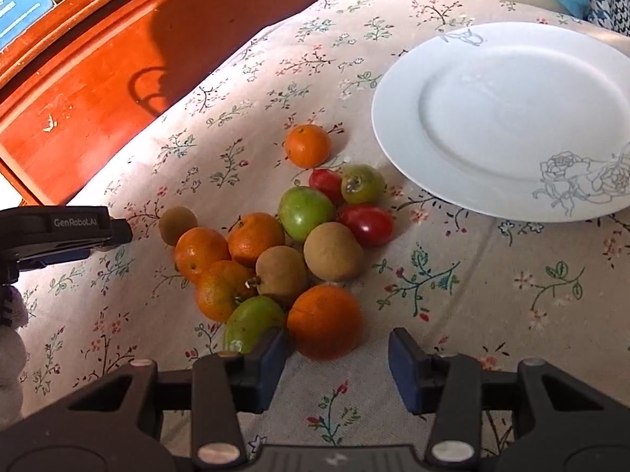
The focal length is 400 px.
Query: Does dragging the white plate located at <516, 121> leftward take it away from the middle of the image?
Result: no
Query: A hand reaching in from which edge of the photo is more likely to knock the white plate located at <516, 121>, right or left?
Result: right
